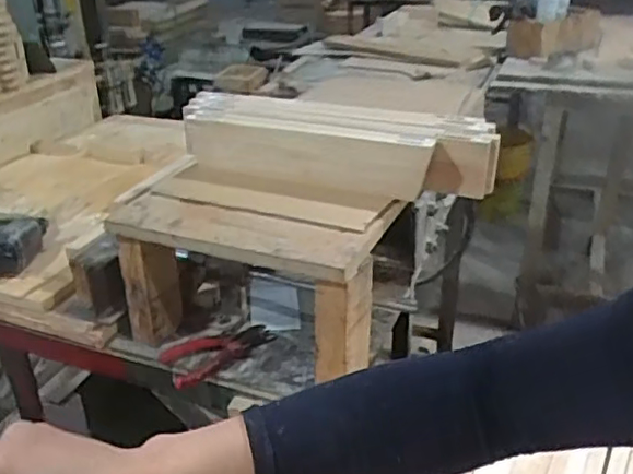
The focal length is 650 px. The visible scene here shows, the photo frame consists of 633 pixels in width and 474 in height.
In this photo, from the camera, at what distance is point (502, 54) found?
251.8 centimetres

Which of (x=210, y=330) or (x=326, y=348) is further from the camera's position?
(x=210, y=330)

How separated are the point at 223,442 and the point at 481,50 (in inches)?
92.81

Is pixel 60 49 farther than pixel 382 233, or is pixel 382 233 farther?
pixel 60 49

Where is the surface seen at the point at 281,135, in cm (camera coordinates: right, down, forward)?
(-5.1, -14.8, 95.5)

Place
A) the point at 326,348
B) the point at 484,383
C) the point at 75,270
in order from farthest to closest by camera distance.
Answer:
the point at 75,270, the point at 326,348, the point at 484,383

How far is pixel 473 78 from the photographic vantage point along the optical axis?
7.249 ft

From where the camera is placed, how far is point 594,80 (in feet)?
7.859

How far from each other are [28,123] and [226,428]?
4.438ft

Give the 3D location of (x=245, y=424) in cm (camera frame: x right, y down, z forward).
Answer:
(-4.2, 11.2, 38.4)

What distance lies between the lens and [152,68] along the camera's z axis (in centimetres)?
281.7

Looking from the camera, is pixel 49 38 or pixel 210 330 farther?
pixel 49 38

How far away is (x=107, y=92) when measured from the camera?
248.0 centimetres

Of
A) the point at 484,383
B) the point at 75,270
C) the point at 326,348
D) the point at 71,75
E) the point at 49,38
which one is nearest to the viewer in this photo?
the point at 484,383

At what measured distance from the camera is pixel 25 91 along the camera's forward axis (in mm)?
1582

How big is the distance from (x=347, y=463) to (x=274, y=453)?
0.043m

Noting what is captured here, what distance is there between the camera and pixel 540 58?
2.431m

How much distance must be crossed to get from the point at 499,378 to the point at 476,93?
1186 mm

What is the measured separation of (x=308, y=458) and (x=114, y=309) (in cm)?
65.9

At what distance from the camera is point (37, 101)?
1.671m

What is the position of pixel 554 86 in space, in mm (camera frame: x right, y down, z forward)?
(820, -518, 2319)

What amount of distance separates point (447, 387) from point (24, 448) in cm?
24.6

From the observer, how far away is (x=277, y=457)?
1.233ft
